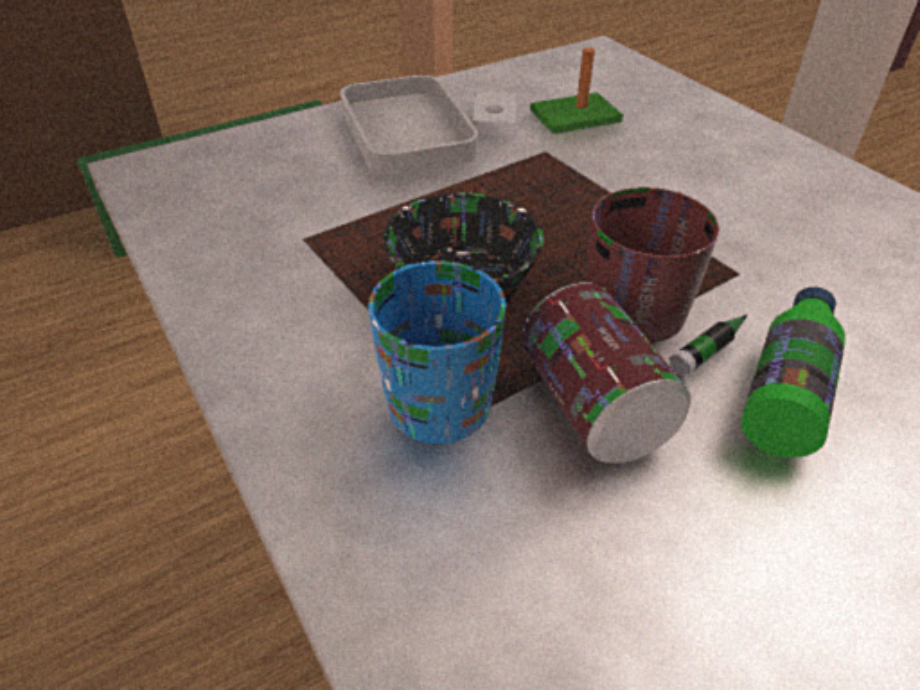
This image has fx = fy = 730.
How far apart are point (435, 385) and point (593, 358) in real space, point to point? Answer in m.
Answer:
0.102
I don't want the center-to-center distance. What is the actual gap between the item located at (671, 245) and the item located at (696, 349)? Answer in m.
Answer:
0.017
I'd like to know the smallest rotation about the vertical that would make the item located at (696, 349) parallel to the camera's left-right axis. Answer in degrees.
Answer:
41
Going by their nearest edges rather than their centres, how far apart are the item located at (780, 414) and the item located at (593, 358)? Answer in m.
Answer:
0.040
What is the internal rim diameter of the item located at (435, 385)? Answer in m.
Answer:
0.081
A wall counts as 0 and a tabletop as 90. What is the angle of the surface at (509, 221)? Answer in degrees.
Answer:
21
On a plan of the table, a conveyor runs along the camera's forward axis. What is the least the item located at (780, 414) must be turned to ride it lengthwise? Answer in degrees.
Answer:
27
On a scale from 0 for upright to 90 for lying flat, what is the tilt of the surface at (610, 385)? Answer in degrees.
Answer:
57
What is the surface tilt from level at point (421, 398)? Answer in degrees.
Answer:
86
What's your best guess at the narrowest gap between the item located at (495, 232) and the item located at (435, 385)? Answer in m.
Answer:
0.014
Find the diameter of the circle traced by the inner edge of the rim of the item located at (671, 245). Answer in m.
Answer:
0.090
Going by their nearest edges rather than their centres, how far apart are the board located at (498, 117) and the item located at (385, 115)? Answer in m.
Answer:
0.007
